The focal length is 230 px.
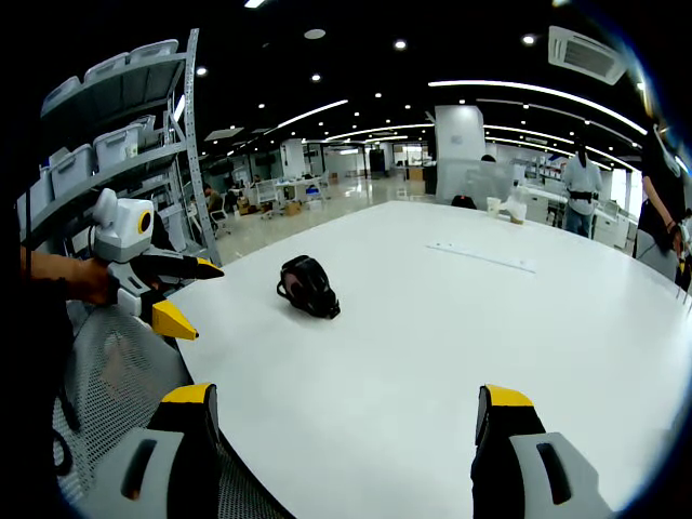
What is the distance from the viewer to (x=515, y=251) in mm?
505

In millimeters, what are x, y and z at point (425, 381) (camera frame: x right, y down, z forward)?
(84, 118, 228)

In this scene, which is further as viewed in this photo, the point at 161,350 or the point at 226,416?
the point at 161,350

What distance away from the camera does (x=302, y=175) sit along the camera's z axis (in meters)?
5.115

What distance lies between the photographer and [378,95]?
12.363 ft

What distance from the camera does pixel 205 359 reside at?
0.919 ft

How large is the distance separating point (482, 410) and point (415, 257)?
450 mm

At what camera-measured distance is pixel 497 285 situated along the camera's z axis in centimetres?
37.3

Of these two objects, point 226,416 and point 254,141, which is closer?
point 226,416

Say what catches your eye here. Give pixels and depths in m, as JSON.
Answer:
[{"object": "tape measure", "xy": [308, 285], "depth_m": 0.339}]

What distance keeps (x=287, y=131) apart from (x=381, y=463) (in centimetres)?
628.8

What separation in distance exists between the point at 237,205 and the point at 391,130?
167.48 inches

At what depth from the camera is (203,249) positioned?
98.6cm

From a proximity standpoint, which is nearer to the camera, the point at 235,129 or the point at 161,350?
the point at 161,350

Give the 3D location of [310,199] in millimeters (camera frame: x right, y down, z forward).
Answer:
(-868, -1678, 4786)

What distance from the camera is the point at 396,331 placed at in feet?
1.009

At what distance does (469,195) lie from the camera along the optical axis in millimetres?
1102

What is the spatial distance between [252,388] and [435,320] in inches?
10.52
